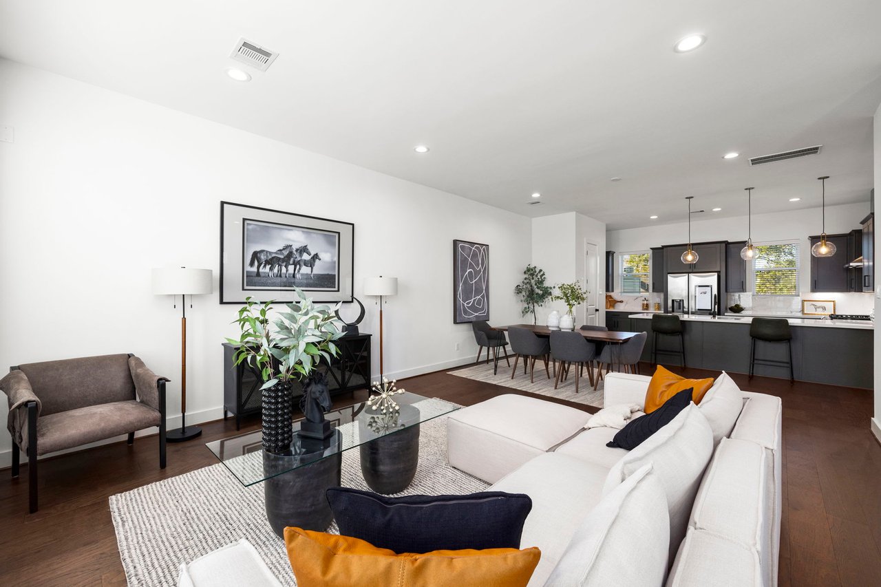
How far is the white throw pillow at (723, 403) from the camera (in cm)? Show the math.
Edge pixels: (724, 372), (714, 444)
True size ≈ 33.8 cm
Apparent size = √((724 − 714)² + (444 − 372)²) = 73 px
Focal length ≈ 400 px
Depth = focal length × true size / apparent size = 400 × 33.8 / 73 = 185.2 cm
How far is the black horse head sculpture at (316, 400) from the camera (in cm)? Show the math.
Edge pixels: (312, 373), (322, 422)
True size ≈ 25.9 cm
Apparent size = √((322 − 312)² + (422 − 373)²) = 50 px
Depth = focal length × true size / apparent size = 400 × 25.9 / 50 = 207.2 cm
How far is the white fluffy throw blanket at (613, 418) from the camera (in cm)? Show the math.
Edge pixels: (591, 416), (644, 413)
True size ≈ 32.1 cm
Apparent size = √((644 − 591)² + (416 − 413)²) = 53 px
Depth = focal length × true size / apparent size = 400 × 32.1 / 53 = 242.3 cm
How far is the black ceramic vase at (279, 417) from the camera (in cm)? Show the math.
Edge pixels: (279, 381), (278, 454)
True size ≈ 35.5 cm
Apparent size = √((279 − 278)² + (454 − 381)²) = 73 px
Depth = focal length × true size / apparent size = 400 × 35.5 / 73 = 194.5 cm
